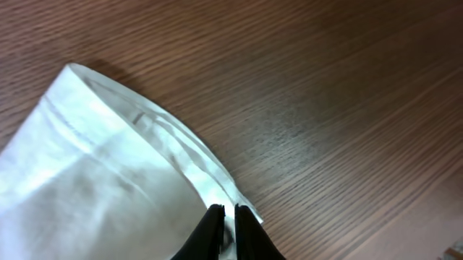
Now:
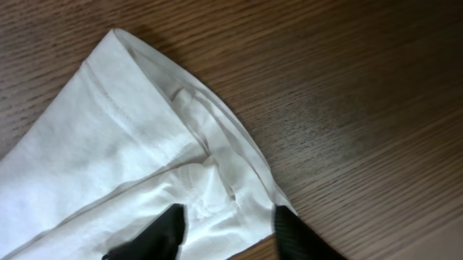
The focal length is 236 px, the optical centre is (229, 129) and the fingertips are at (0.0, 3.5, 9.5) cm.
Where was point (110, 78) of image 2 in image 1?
[69, 108]
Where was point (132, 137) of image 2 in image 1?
[99, 161]
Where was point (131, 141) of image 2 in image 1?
[98, 165]
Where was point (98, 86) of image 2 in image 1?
[58, 116]
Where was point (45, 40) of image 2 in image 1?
[2, 79]
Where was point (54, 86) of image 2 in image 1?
[13, 122]
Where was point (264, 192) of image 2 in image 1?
[229, 202]
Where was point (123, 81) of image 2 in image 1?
[82, 110]
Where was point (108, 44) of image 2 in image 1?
[65, 78]
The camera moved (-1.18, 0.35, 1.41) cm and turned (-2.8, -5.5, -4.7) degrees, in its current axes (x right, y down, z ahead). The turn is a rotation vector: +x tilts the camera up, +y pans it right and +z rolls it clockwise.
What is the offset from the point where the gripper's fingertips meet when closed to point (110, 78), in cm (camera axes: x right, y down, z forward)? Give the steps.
Same point in image 1: (69, 108)
Lens distortion: small, but there's too little parallax to triangulate reliably
Depth by eye ≈ 11.6 cm
Right of the camera = (x - centre x) · depth / focal length = (110 - 229) · 11.6 / 236 = -5.8 cm
Down from the camera = (y - centre y) · depth / focal length = (78 - 129) · 11.6 / 236 = -2.5 cm
Offset = (right, down, depth) - fingertips = (-5.8, -2.5, 11.6) - (0.0, 3.5, 9.5) = (-5.8, -6.0, 2.1) cm
Would the fingertips close on that exact spot? no
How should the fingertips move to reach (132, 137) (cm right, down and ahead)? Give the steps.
Same point in image 1: (99, 161)
Lens distortion: small
Corrected for the turn = (99, 161) rotated by (2.8, 5.5, 4.7) degrees = (126, 139)
Disparity in x = 126 - 132 = -6 px, too small to triangulate
Depth by eye ≈ 13.2 cm
Right of the camera = (x - centre x) · depth / focal length = (132 - 229) · 13.2 / 236 = -5.4 cm
Down from the camera = (y - centre y) · depth / focal length = (137 - 129) · 13.2 / 236 = 0.4 cm
Offset = (right, down, depth) - fingertips = (-5.4, 0.4, 13.2) - (0.0, 3.5, 9.5) = (-5.4, -3.1, 3.7) cm
Would the fingertips close on that exact spot? no
